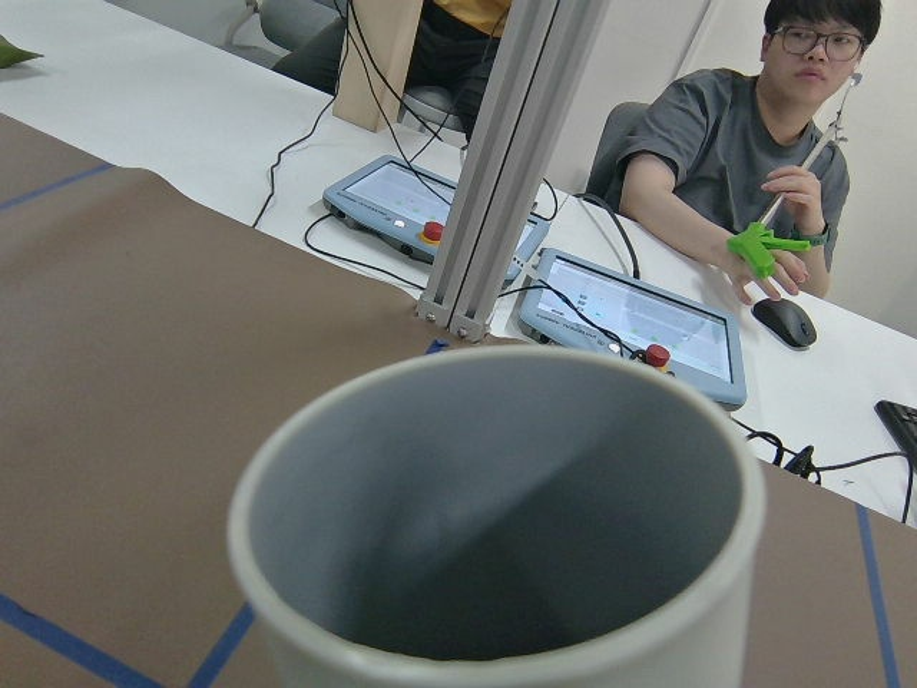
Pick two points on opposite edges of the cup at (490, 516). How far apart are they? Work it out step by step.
Physical span ≈ 8.1 cm
Edges: (229, 516), (762, 516)
Span in pixels = 762 - 229 = 533 px
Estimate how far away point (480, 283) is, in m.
0.58
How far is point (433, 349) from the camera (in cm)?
59.6
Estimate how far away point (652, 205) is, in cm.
122.0
